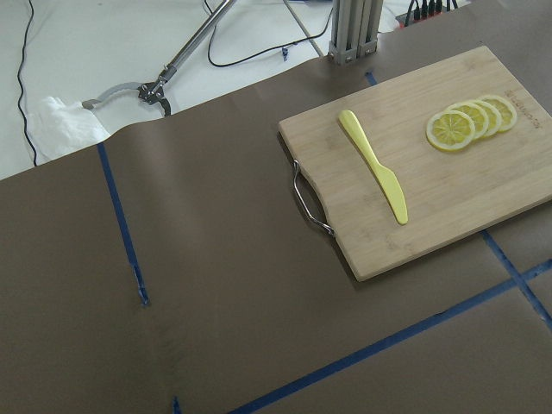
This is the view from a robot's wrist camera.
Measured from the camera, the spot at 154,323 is 461 millimetres away.
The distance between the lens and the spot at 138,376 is 437 millimetres.
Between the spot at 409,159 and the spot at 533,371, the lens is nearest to the spot at 533,371.
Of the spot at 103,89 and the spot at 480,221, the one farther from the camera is the spot at 103,89.
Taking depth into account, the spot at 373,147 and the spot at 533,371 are 306 millimetres apart.
